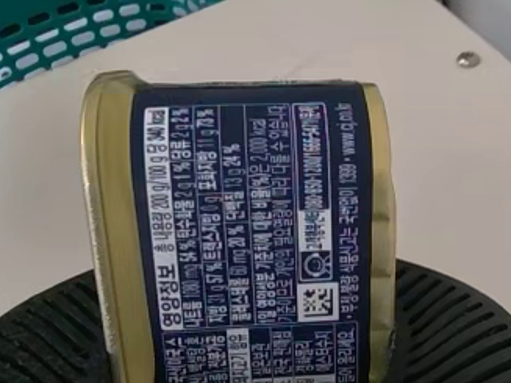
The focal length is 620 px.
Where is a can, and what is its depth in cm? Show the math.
Location: (238, 197)
Edges: (104, 319), (392, 283)
Size in the image = √((392 − 104)² + (319 − 283)²) = 290 px
True size ≈ 4.6 cm
Depth = focal length × true size / size in the image = 620 × 4.6 / 290 = 9.8 cm
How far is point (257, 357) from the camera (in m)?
0.10
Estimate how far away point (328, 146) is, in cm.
9.2
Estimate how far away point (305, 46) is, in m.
0.43
